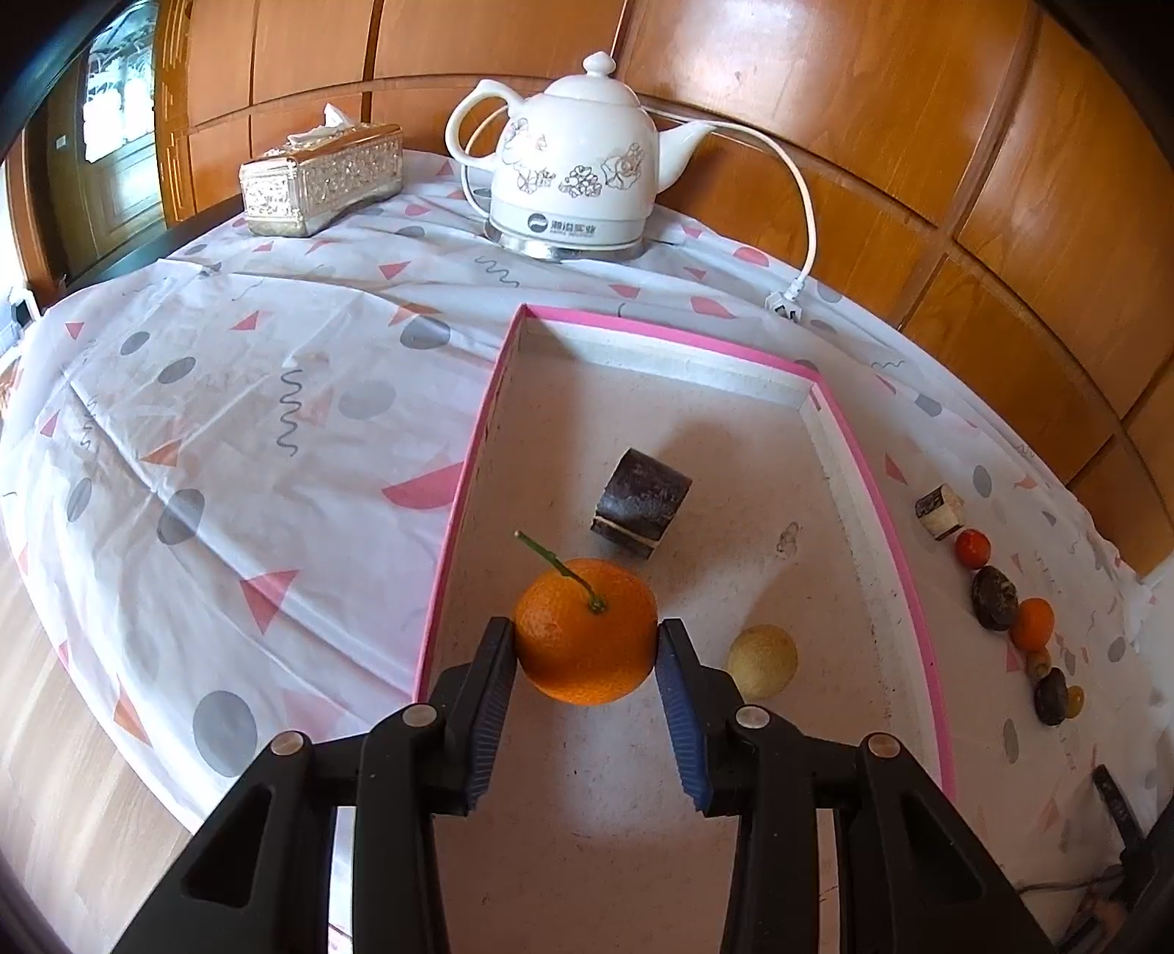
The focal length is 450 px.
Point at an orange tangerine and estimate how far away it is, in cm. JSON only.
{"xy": [585, 632], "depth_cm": 10.8}
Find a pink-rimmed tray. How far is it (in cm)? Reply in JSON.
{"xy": [470, 470], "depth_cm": 15.5}
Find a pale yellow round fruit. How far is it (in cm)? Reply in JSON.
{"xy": [764, 661], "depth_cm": 13.5}
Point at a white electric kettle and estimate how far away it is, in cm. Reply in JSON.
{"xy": [573, 188], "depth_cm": 28.5}
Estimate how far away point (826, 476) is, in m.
0.228
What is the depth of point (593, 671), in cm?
10.7
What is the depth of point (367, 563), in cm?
15.3
